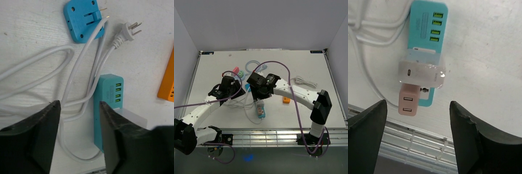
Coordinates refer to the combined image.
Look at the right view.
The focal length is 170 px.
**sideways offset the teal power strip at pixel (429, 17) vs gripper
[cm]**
right: 1.1 cm

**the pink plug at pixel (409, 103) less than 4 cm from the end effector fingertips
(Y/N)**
N

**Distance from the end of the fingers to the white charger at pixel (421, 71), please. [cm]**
approximately 5.8 cm

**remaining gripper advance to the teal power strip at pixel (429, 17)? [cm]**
approximately 12.9 cm

